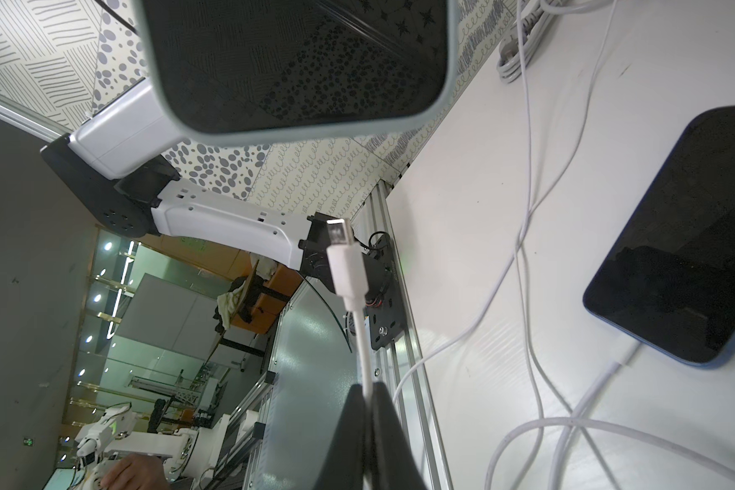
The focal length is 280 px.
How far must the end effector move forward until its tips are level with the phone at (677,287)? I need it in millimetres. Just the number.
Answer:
75
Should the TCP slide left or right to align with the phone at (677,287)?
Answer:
right
